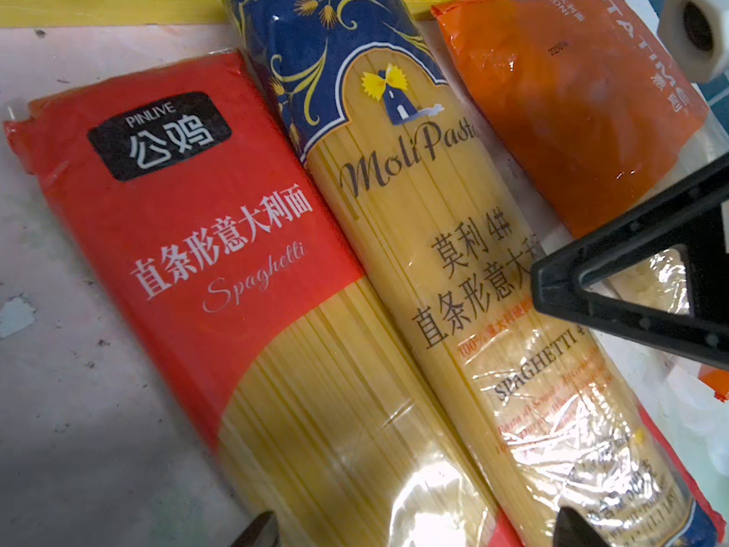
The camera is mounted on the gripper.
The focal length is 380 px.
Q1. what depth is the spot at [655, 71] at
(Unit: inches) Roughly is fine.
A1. 9 in.

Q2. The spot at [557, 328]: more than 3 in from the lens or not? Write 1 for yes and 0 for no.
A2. 1

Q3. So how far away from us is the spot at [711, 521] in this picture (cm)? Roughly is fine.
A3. Roughly 15 cm from the viewpoint.

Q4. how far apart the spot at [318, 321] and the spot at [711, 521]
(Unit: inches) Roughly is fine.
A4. Roughly 8 in in a straight line.

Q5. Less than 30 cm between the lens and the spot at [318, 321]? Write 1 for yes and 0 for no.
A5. 1

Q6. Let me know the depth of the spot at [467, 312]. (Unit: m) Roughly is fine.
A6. It's about 0.14 m away.

